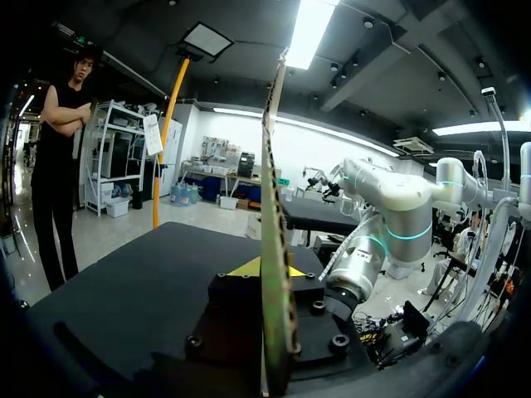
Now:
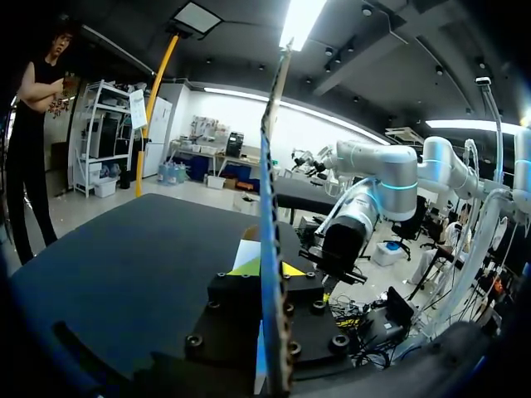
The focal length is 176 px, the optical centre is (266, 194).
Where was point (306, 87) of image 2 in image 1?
[314, 104]
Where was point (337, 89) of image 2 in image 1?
[344, 105]
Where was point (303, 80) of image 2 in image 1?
[310, 97]
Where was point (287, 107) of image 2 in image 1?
[296, 125]
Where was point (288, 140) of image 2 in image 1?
[299, 158]
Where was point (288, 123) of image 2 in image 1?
[298, 141]
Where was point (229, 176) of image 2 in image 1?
[241, 196]
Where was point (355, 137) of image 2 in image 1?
[364, 151]
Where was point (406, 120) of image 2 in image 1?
[413, 130]
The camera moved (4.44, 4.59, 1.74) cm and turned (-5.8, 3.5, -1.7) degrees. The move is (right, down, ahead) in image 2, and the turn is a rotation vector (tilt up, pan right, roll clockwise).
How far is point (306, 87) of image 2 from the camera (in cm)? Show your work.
In image 1: (314, 104)
Lens distortion: too large to triangulate
Estimated depth ≈ 399.6 cm
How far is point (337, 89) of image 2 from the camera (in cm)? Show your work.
In image 1: (344, 105)
Lens distortion: too large to triangulate
Estimated depth ≈ 387.5 cm
